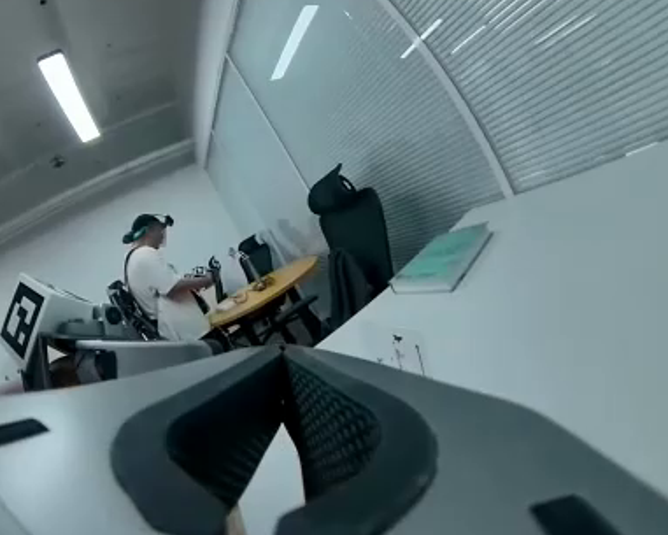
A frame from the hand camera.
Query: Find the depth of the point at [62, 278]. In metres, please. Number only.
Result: 2.48
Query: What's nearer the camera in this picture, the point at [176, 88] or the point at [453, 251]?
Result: point at [453, 251]
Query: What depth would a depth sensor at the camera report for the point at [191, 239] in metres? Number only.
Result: 3.43
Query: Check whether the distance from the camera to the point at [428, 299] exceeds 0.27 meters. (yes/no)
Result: yes
